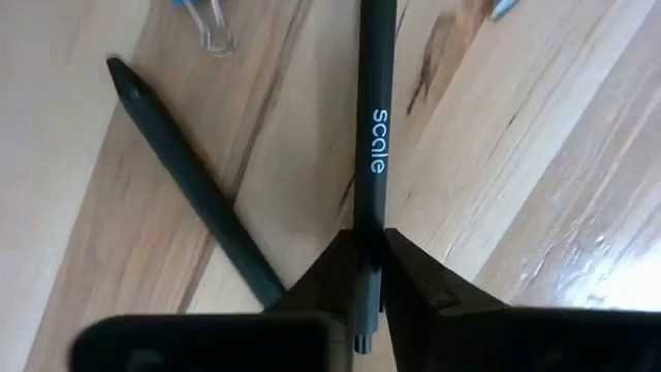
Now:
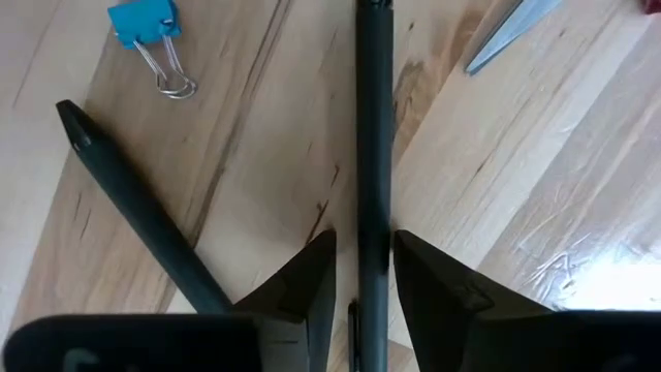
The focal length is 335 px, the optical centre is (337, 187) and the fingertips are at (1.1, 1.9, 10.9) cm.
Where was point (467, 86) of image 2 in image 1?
[497, 36]
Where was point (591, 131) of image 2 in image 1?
[620, 82]
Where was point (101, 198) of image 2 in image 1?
[145, 153]
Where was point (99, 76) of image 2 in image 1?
[146, 33]
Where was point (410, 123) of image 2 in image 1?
[442, 77]
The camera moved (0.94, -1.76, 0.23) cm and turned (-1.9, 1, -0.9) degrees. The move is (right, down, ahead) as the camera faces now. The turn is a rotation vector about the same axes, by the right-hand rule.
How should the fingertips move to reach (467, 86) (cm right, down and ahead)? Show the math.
Same point in image 1: (497, 36)
Lens distortion: small
Without the rotation = (497, 36) rotated by (1.9, -1, 0.9) degrees = (495, 26)
Parallax in y = 26 - 86 = -60 px
Pixels from centre = 26 - 187 = -161 px
Depth = (focal length * move down - pixels from centre * move ahead) / parallax = (335 * (-1.76) - (-161) * 0.23) / (-60) = (-589.6 - (-37.03)) / (-60) = -552.57 / (-60) = 9.2 cm
Right of the camera = (x - centre x) * depth / focal length = (467 - 337) * 9.2 / 335 = 3.6 cm
Down from the camera = (y - centre y) * depth / focal length = (86 - 187) * 9.2 / 335 = -2.8 cm
From the fingertips = (right, down, depth) - fingertips = (3.6, -2.8, 9.2) - (1.1, 1.9, 10.9) = (2.5, -4.7, -1.7) cm
Between the fingers? no
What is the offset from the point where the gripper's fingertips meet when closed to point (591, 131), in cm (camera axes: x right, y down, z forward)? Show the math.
Same point in image 1: (620, 82)
Lens distortion: small
Without the rotation = (620, 82) rotated by (1.9, -1, 0.9) degrees = (615, 76)
Parallax in y = 76 - 131 = -55 px
Pixels from centre = 76 - 187 = -111 px
Depth = (focal length * move down - pixels from centre * move ahead) / parallax = (335 * (-1.76) - (-111) * 0.23) / (-55) = (-589.6 - (-25.53)) / (-55) = -564.07 / (-55) = 10.3 cm
Right of the camera = (x - centre x) * depth / focal length = (591 - 337) * 10.3 / 335 = 7.8 cm
Down from the camera = (y - centre y) * depth / focal length = (131 - 187) * 10.3 / 335 = -1.7 cm
From the fingertips = (right, down, depth) - fingertips = (7.8, -1.7, 10.3) - (1.1, 1.9, 10.9) = (6.7, -3.6, -0.6) cm
Between the fingers? no
